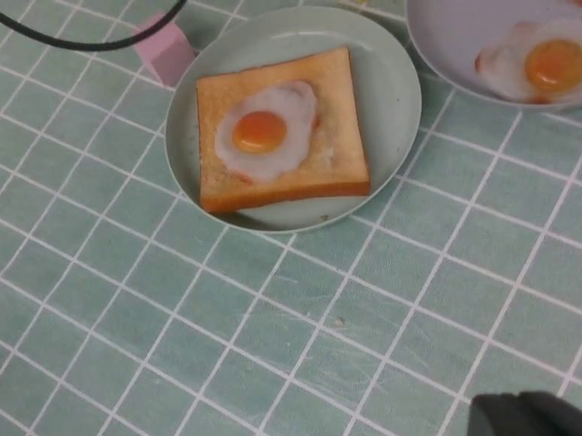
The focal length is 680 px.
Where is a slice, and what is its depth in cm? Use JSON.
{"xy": [330, 174], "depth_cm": 46.1}
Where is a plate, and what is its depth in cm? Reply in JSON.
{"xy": [457, 27], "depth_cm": 49.5}
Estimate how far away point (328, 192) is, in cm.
46.7
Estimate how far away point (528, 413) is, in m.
0.100
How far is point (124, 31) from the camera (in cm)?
59.7
